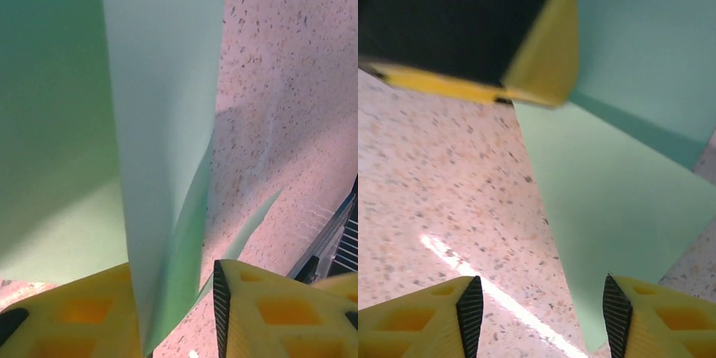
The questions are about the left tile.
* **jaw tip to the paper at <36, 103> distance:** 6.0 cm
